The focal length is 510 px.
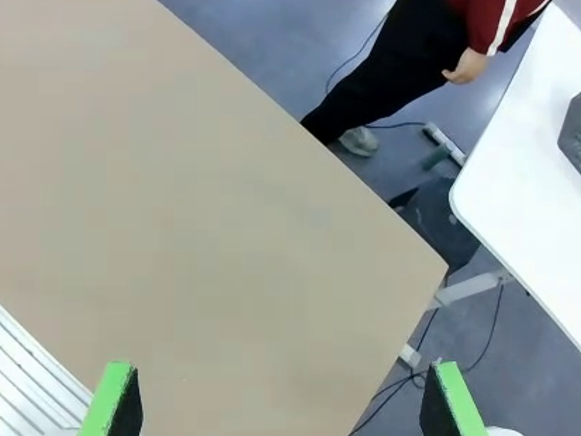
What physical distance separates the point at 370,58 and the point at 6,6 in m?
0.995

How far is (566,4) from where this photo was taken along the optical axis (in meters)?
3.530

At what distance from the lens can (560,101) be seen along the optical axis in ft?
4.539

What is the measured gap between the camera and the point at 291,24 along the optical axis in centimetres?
227.1

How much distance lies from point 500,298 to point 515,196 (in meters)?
1.195

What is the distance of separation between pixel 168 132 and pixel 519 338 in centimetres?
195.3

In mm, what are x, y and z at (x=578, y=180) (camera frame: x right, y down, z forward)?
(818, -112, 1286)

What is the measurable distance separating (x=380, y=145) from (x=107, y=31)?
5.001ft

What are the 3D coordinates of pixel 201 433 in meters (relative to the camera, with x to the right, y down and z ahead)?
(-0.128, 0.317, 0.695)

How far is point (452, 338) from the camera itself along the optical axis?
1.999 meters

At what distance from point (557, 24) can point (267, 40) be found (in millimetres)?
1223

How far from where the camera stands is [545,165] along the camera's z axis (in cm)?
123.8

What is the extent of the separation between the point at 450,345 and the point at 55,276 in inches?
66.86

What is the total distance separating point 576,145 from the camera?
1.252 meters

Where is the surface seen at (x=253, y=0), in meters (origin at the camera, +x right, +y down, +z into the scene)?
(-0.162, -1.019, 2.239)

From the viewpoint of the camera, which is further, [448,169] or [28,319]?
[448,169]

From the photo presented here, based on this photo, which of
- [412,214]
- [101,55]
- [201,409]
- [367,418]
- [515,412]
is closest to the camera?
[201,409]

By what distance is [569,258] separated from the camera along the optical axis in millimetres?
1155

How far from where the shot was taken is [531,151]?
1.231 m

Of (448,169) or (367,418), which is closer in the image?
(367,418)

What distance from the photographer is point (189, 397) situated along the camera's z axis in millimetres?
708

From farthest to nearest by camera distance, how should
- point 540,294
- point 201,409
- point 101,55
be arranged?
point 540,294 > point 101,55 > point 201,409

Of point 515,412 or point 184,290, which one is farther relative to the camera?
point 515,412
